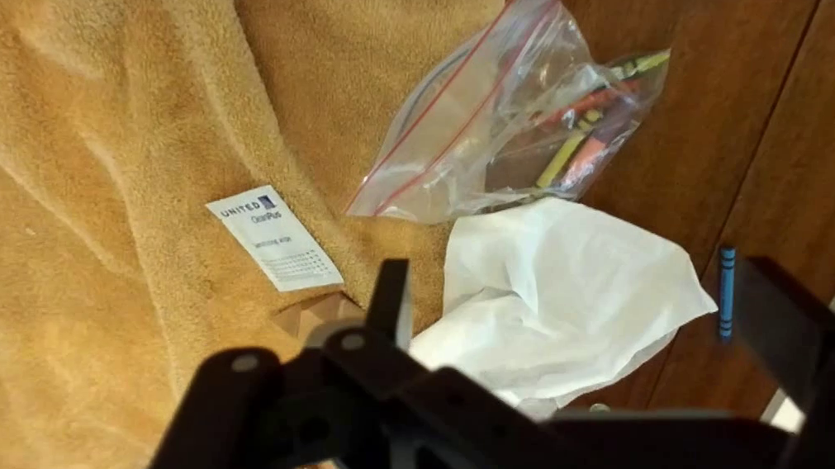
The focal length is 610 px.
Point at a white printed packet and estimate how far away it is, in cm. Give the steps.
Pixel: (275, 239)
Edge pixels: (237, 194), (316, 286)
Span in pixels = √((316 - 237)² + (286 - 194)²) = 121 px
Real span ≈ 7.9 cm
Depth = focal length · real span / span in pixels = 610 · 7.9 / 121 = 39.8 cm
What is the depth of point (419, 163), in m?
0.297
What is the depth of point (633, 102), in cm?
33.7
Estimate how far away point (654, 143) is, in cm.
37.0
